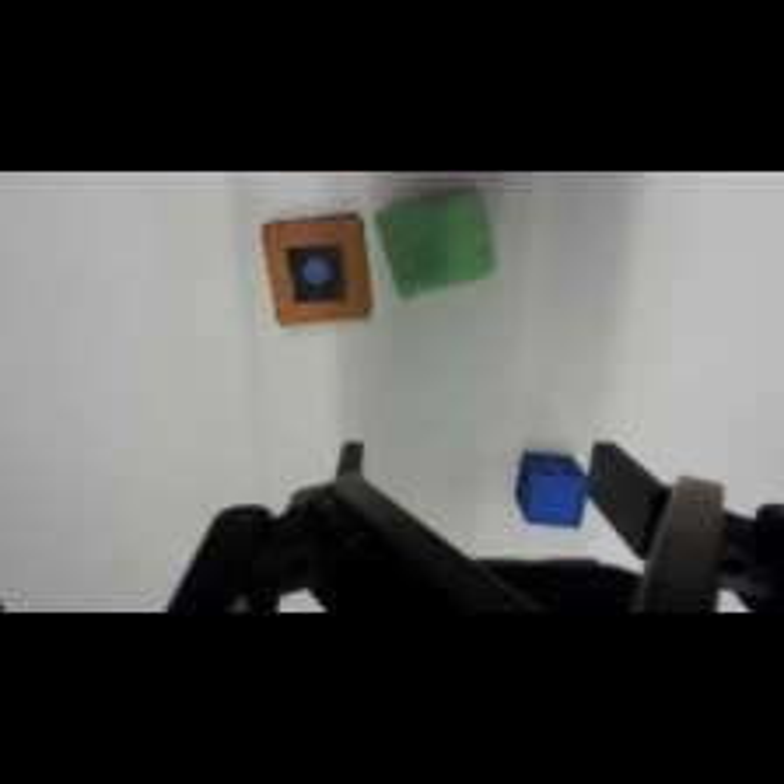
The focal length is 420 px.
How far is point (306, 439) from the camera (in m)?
0.470
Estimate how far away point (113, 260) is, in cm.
42.1
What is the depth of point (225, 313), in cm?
43.3
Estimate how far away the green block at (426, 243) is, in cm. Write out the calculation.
Physical span ≈ 9.6 cm
Edge pixels: (387, 254), (488, 226)
Span in the image = sqrt((488 - 387)^2 + (254 - 226)^2) = 105 px
Depth = focal length * physical span / span in the image = 420 * 9.6 / 105 = 38.4 cm
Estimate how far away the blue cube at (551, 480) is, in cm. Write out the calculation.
Physical span ≈ 7.7 cm
Edge pixels: (551, 453), (551, 526)
Span in the image = 526 - 453 = 73 px
Depth = focal length * physical span / span in the image = 420 * 7.7 / 73 = 44.3 cm
